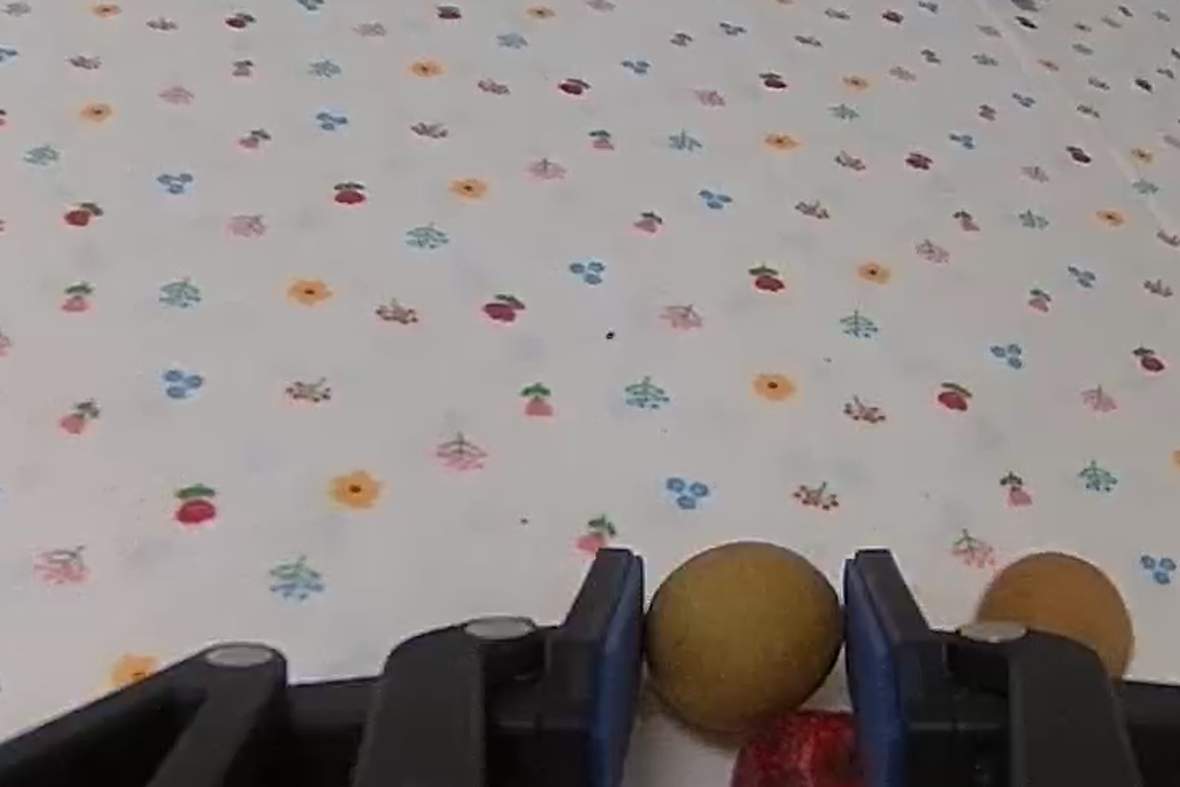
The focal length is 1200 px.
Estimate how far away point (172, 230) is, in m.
0.213
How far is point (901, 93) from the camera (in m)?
0.327
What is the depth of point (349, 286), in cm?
21.5
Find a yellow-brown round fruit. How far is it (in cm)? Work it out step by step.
Location: (748, 617)
Opposite edges: (706, 551), (776, 716)
Apparent span = sqrt((776 - 706)^2 + (716 - 551)^2) = 179 px
True span: about 2.4 cm
Distance = focal length * true span / apparent span = 1200 * 2.4 / 179 = 16.1 cm
